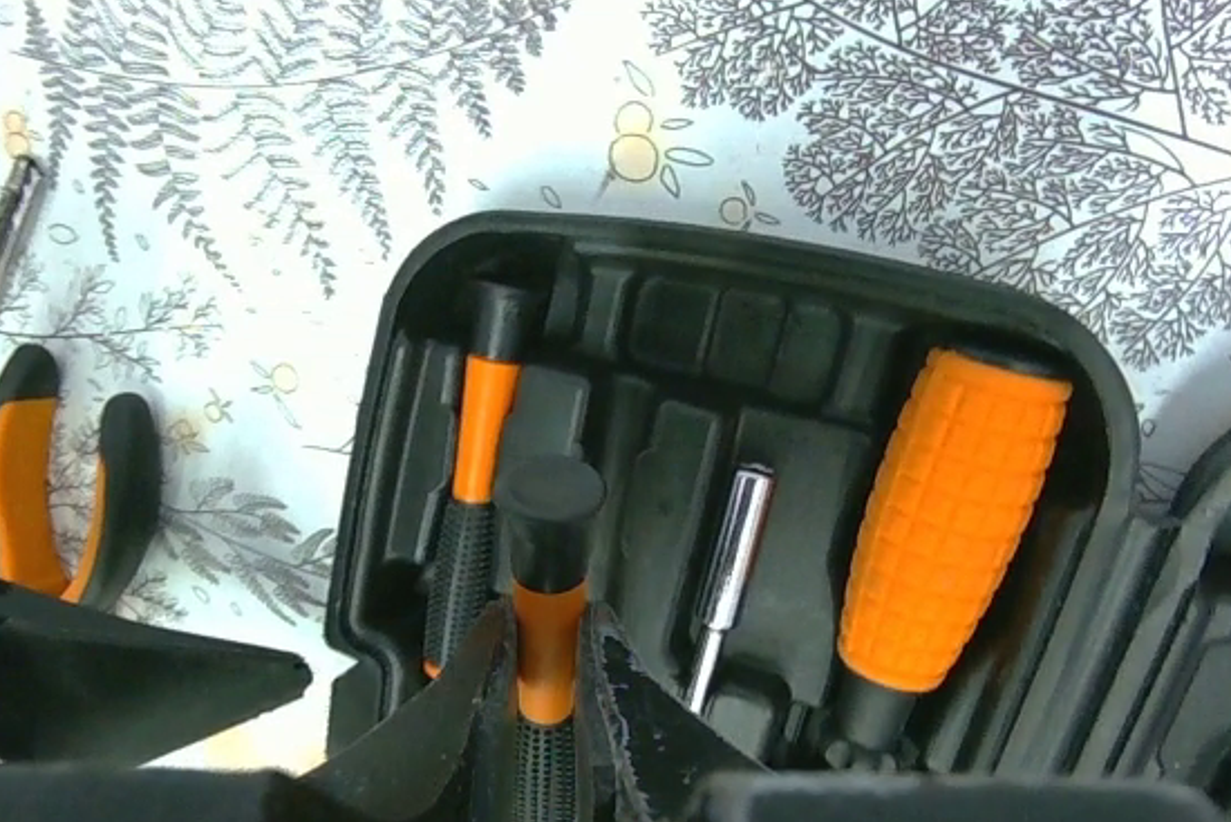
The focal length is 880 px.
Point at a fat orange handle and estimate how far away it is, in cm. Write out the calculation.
Position in the image: (974, 442)
Edges: (885, 687), (1000, 366)
Size in pixels = sqrt((1000 - 885)^2 + (687 - 366)^2) = 341 px
Actual size ≈ 6.1 cm
Distance from the camera = focal length * actual size / size in pixels = 880 * 6.1 / 341 = 15.7 cm
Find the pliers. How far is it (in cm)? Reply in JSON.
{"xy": [30, 386], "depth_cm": 25.3}
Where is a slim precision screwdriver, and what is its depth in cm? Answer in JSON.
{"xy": [746, 511], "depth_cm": 17.2}
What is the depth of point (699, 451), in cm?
17.2
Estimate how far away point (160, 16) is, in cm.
21.9
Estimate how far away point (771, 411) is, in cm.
17.5
